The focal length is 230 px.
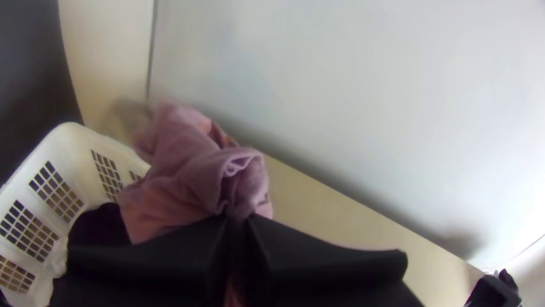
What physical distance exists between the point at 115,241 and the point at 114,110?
1.891 ft

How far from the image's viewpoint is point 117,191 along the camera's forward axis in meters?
0.493

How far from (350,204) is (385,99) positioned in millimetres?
249

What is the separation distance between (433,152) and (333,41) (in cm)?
36.4

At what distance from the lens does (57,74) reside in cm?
67.3

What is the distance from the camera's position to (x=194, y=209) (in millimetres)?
98

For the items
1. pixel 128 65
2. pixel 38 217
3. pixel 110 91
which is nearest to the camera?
pixel 38 217

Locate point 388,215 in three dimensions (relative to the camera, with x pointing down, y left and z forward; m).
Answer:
(0.195, -0.382, 0.670)

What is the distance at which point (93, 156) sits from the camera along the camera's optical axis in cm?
41.9

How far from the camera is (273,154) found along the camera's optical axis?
0.658 m

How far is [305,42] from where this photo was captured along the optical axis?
422 mm

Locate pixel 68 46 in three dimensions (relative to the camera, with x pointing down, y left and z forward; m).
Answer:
(-0.471, 0.838, 0.623)

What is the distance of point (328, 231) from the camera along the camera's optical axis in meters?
0.456

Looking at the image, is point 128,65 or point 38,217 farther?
point 128,65

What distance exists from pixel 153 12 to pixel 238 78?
285 mm

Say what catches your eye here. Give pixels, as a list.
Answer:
- crumpled pink cloth (179, 172)

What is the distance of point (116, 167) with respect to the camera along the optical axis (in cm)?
42.2
